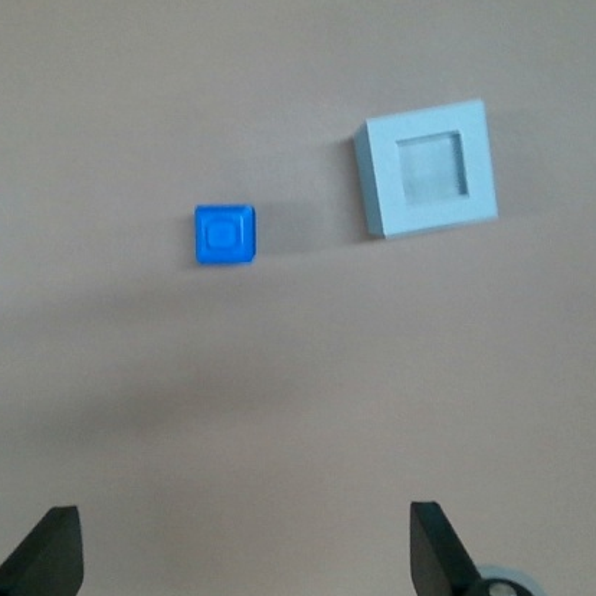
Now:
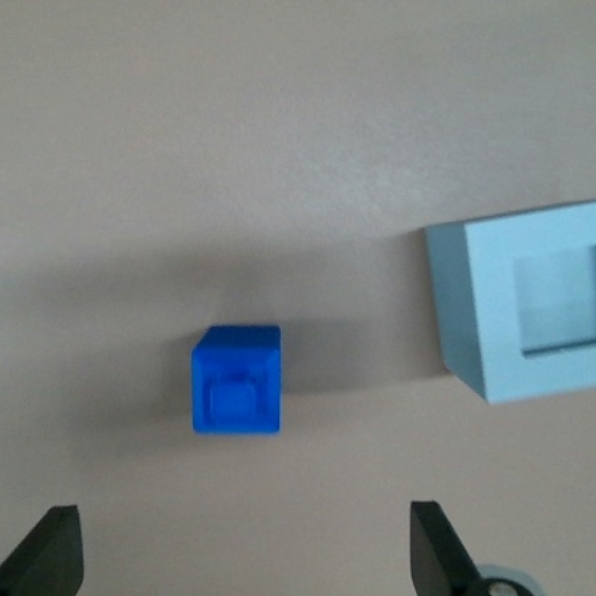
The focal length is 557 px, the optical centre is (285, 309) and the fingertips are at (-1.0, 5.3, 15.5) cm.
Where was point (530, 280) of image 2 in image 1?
[413, 160]
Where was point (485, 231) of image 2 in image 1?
[379, 123]
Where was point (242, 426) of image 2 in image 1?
[230, 257]
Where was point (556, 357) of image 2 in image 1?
[428, 206]
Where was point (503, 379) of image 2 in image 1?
[393, 220]
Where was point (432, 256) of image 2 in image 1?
[356, 154]
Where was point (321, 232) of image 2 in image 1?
[282, 141]
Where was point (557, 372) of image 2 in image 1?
[429, 215]
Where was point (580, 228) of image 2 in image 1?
[439, 121]
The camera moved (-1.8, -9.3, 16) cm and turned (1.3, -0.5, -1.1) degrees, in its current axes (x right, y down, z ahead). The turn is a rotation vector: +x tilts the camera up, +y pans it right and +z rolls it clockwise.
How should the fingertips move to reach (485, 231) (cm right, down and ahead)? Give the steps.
Match in image 1: (379, 123)
Lens distortion: small
Corrected for the turn = (379, 123) rotated by (-1.3, 0.5, 1.1) degrees = (387, 139)
Parallax in x = 387 - 485 = -98 px
Pixels from centre = 387 - 285 = 102 px
Depth = (focal length * move right - pixels from centre * move ahead) / parallax = (557 * (-1.8) - 102 * 16) / (-98) = (-1002.6 - 1632) / (-98) = -2634.6 / (-98) = 26.9 cm
Right of the camera = (x - centre x) * depth / focal length = (485 - 285) * 26.9 / 557 = 9.7 cm
Down from the camera = (y - centre y) * depth / focal length = (231 - 309) * 26.9 / 557 = -3.8 cm
From the fingertips = (right, down, depth) - fingertips = (9.7, -3.8, 26.9) - (-1.0, 5.3, 15.5) = (10.7, -9.1, 11.4) cm
Would the fingertips close on that exact spot? no
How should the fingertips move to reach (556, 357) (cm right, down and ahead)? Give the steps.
Match in image 1: (428, 206)
Lens distortion: small
Corrected for the turn = (428, 206) rotated by (-1.3, 0.5, 1.1) degrees = (434, 222)
Parallax in y = 222 - 357 = -135 px
Pixels from centre = 222 - 309 = -87 px
Depth = (focal length * move down - pixels from centre * move ahead) / parallax = (557 * (-9.3) - (-87) * 16) / (-135) = (-5180.1 - (-1392)) / (-135) = -3788.1 / (-135) = 28.1 cm
Right of the camera: about 13.8 cm
Down from the camera: about 2.5 cm
From the fingertips = (right, down, depth) - fingertips = (13.8, 2.5, 28.1) - (-1.0, 5.3, 15.5) = (14.8, -2.8, 12.6) cm
Would the fingertips close on that exact spot? no
